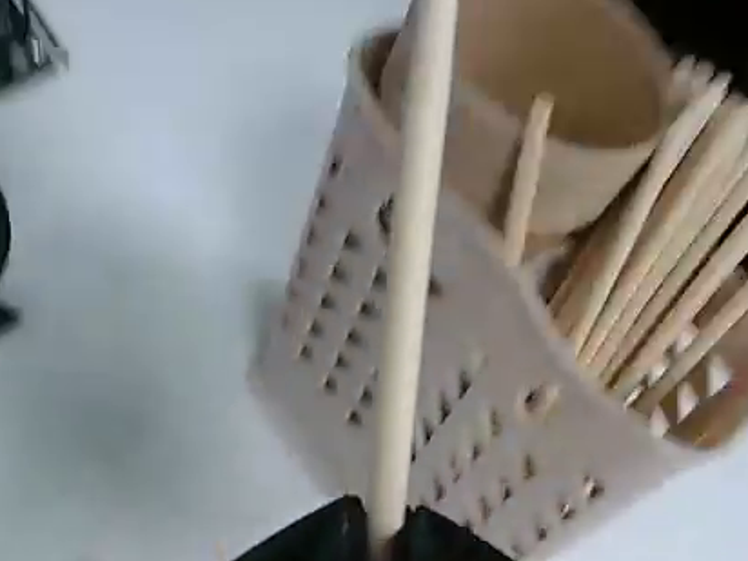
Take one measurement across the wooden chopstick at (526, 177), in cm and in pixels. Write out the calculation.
Real size ≈ 4.2 cm
Opposite edges: (509, 263), (543, 94)
Apparent size = √((543 - 509)² + (263 - 94)²) = 172 px
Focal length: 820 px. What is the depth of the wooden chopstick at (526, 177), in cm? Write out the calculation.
Distance from the camera = focal length · real size / apparent size = 820 · 4.2 / 172 = 20.0 cm
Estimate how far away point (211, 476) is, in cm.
31.9
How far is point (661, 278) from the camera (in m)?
0.254
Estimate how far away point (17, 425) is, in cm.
30.3
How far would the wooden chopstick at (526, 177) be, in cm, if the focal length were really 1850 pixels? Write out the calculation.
Distance from the camera = focal length · real size / apparent size = 1850 · 4.2 / 172 = 45.2 cm
